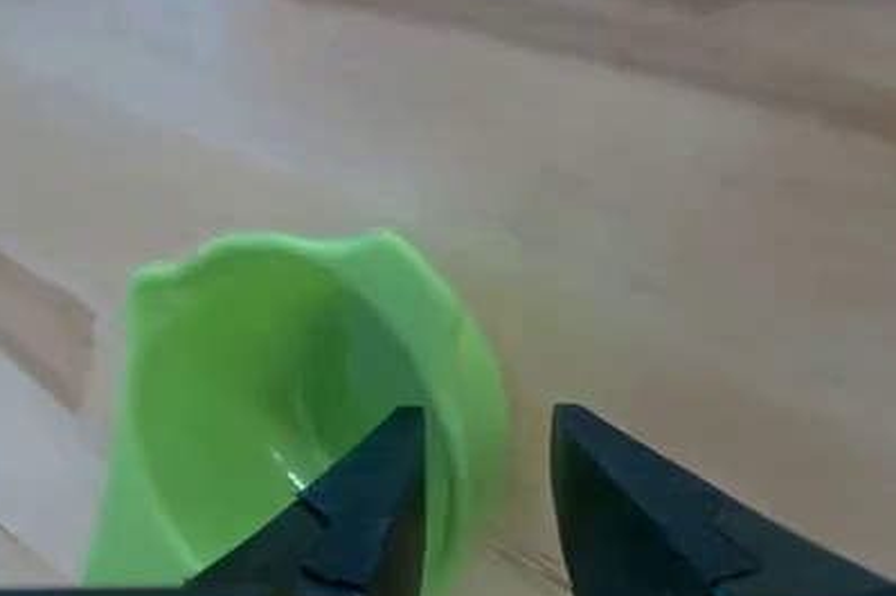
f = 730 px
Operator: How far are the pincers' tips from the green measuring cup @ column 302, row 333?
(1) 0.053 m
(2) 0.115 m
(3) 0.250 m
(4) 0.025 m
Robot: 1
